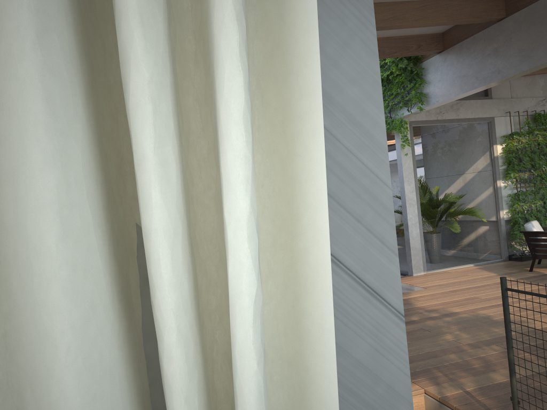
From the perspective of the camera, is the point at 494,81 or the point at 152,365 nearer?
the point at 152,365

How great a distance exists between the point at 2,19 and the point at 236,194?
0.30 meters

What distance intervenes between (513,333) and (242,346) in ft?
15.5

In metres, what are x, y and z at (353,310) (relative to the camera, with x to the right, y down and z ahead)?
(0.13, 0.17, 0.77)

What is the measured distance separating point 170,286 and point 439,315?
5.41m

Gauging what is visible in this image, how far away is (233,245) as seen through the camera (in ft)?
1.81

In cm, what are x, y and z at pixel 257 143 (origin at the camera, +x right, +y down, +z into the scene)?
(-2, -9, 66)

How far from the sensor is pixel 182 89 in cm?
63

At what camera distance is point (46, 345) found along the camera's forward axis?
495 millimetres

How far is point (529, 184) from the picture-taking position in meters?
8.74

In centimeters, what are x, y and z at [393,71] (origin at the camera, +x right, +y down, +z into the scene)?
(185, -206, 730)

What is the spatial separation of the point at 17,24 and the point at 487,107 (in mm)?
9297

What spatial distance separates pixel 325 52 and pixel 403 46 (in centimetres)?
642

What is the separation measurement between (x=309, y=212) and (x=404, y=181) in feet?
25.6

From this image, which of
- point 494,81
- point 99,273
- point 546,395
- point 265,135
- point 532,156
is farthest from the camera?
point 532,156

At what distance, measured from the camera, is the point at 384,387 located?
2.55 ft

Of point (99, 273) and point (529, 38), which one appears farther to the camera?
point (529, 38)

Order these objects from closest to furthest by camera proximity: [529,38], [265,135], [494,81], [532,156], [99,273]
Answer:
[99,273], [265,135], [529,38], [494,81], [532,156]

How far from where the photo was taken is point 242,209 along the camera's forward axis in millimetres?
543

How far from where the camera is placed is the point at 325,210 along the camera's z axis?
59 centimetres

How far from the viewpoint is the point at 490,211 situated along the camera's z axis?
866 centimetres

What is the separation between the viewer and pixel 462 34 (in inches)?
253

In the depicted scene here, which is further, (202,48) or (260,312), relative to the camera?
(202,48)
